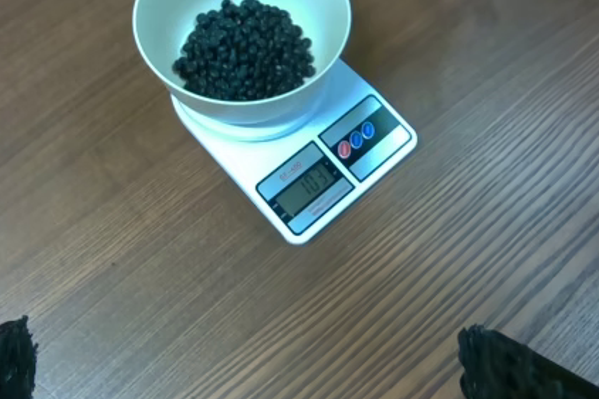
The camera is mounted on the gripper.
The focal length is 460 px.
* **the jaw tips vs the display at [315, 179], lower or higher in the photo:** lower
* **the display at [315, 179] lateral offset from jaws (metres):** right 0.048
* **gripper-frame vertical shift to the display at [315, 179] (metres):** down 0.095
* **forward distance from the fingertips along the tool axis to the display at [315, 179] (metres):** 0.283
